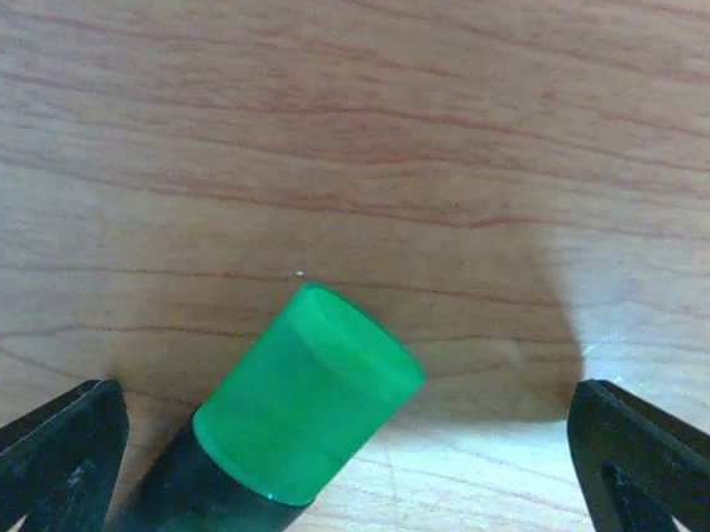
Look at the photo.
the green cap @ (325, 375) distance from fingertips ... 2.3 cm
